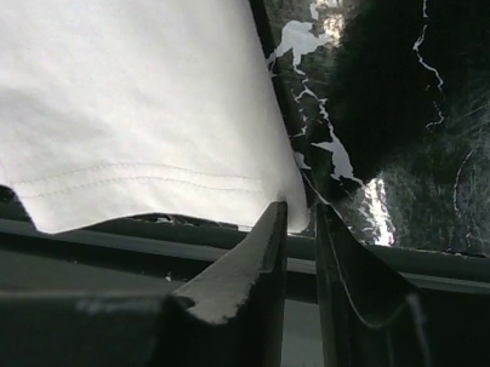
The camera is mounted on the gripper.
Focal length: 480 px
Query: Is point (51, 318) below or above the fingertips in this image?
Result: In the image, point (51, 318) is below the fingertips.
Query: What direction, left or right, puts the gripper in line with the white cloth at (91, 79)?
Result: The white cloth at (91, 79)? left.
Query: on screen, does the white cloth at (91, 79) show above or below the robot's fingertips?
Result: In the image, the white cloth at (91, 79) is above the robot's fingertips.
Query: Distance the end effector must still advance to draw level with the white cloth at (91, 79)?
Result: 0.020 m ahead.
